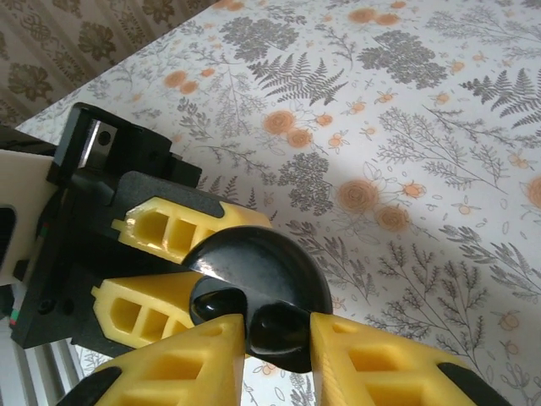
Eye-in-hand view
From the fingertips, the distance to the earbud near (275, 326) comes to 0.1 in.
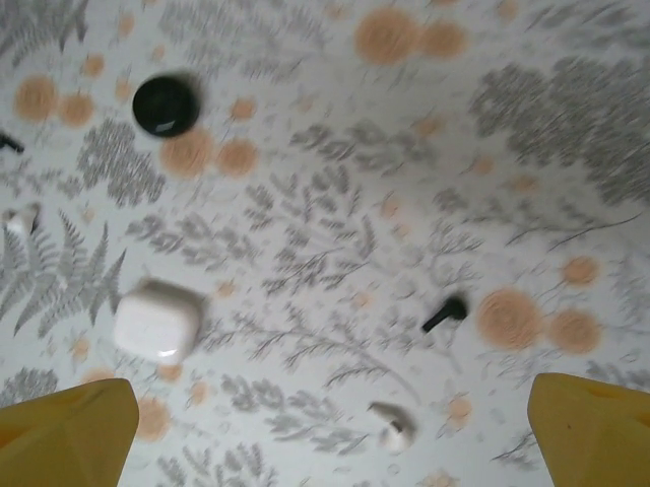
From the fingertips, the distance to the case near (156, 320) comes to 8.7 in.
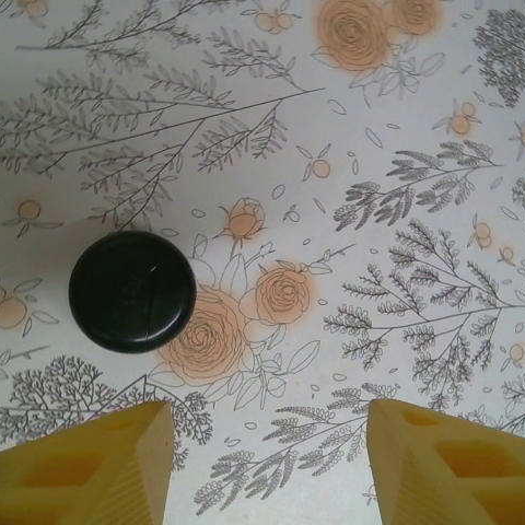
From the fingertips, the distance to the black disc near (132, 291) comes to 3.5 in.
